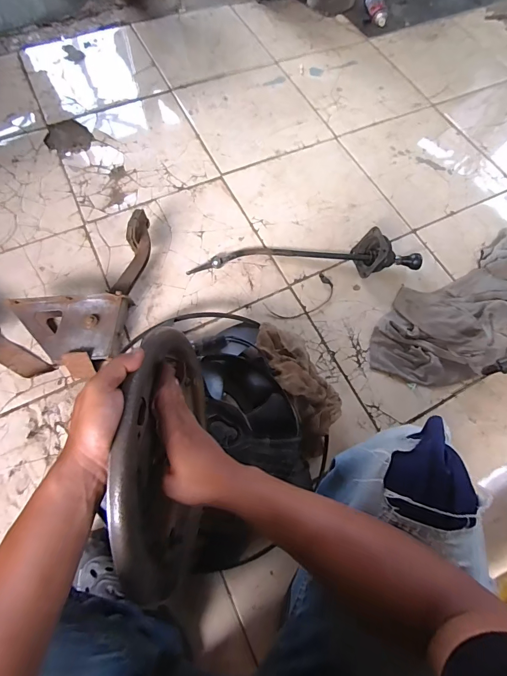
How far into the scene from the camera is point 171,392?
432mm

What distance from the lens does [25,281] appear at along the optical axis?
828mm

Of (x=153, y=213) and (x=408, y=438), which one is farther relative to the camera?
(x=153, y=213)

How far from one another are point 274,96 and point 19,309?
956mm

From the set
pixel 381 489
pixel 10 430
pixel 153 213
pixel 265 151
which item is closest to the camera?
pixel 381 489

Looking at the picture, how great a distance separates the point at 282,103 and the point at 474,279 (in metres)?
0.774

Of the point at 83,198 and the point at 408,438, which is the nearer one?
the point at 408,438

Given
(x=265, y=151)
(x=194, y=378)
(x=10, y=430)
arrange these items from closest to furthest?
(x=194, y=378) → (x=10, y=430) → (x=265, y=151)

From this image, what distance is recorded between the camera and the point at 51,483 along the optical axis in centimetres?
30.4

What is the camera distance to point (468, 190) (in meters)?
1.008

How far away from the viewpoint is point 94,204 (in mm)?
924

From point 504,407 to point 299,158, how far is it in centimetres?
82.5

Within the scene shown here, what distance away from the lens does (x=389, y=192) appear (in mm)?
992

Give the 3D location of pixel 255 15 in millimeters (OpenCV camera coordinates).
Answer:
(8, -1170, 1182)

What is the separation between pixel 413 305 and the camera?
867mm

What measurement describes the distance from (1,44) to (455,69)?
1.522 metres

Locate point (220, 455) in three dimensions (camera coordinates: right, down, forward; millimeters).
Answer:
(-35, 121, 392)

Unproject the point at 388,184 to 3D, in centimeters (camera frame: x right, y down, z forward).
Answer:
(39.2, -45.2, 100.2)

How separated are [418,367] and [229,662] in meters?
0.643

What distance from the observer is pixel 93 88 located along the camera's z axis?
1045 millimetres

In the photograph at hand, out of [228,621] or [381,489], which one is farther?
[228,621]

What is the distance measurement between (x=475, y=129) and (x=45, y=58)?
1.387 metres

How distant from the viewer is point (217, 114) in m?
1.040
